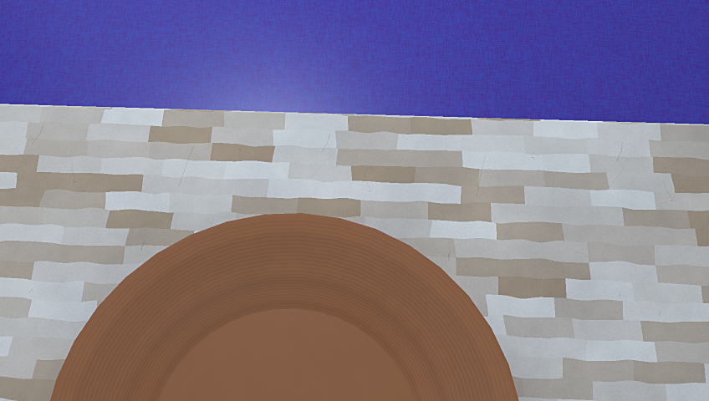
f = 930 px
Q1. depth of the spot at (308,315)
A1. 0.504 metres

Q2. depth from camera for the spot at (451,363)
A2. 0.484 metres

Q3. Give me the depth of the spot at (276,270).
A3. 0.508 metres

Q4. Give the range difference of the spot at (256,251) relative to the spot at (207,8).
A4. -1.061 metres

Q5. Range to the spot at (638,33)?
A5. 1.536 metres

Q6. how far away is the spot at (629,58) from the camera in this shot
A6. 1.516 metres

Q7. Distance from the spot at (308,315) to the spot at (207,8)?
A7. 1.158 metres

